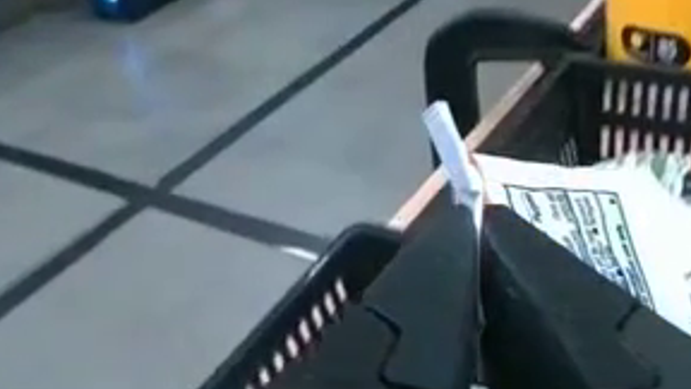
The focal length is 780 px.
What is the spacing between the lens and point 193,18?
10.129 feet

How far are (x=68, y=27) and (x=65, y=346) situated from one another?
1.984 m

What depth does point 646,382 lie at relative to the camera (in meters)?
0.060

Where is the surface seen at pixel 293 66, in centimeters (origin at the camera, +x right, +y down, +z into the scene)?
(-16.5, -42.4, 254.8)

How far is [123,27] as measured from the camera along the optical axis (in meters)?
3.094

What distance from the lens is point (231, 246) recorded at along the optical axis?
1758 millimetres

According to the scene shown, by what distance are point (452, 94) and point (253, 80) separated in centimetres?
207.2

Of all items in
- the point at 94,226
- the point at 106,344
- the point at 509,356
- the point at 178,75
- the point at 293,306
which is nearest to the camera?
the point at 509,356

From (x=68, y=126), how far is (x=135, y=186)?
514mm

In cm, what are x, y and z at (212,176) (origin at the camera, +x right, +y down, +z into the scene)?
(-33.6, -5.0, 202.6)

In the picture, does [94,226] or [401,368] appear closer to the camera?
[401,368]

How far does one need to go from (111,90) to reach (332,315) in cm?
247.8

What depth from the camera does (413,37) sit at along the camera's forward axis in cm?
259.2

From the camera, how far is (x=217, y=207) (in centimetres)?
190.0

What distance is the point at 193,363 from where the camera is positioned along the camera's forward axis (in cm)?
147.4

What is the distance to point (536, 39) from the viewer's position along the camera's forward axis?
42.5cm

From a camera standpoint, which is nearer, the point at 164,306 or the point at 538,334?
the point at 538,334
